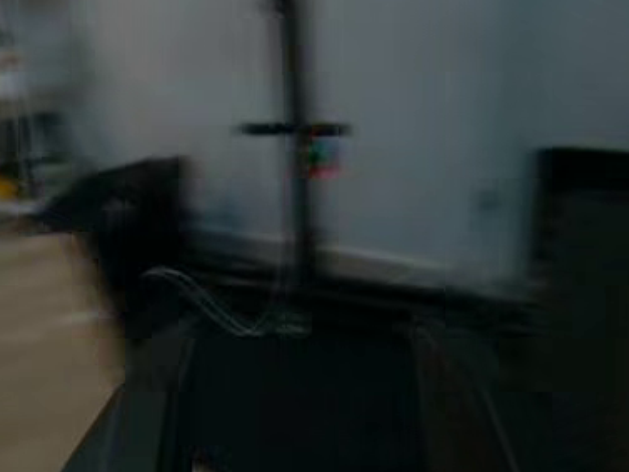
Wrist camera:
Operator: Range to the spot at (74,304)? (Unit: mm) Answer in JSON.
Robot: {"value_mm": 542}
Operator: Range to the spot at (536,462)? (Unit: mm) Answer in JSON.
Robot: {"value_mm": 74}
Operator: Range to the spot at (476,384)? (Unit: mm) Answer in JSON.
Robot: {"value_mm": 85}
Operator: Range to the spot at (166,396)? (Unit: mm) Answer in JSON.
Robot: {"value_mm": 77}
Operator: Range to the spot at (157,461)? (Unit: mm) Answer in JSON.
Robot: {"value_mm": 68}
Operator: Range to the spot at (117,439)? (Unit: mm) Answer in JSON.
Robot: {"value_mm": 71}
